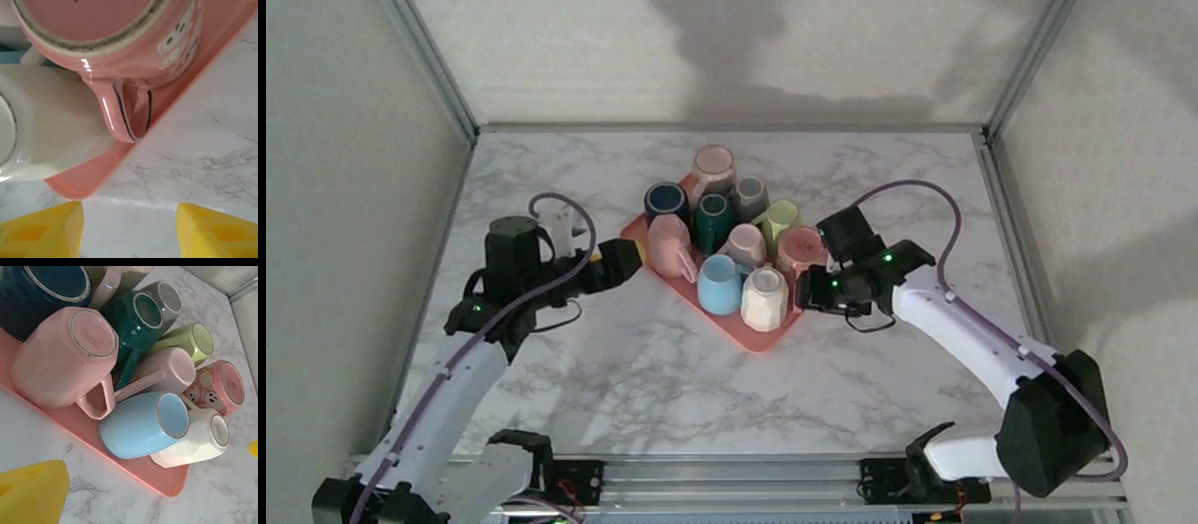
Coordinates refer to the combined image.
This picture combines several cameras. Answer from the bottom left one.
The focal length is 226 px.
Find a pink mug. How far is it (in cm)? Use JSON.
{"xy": [64, 361], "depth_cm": 19.3}
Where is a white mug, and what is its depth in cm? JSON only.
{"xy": [193, 442], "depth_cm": 29.7}
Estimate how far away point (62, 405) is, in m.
0.263
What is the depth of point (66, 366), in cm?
19.7
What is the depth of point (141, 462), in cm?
34.0
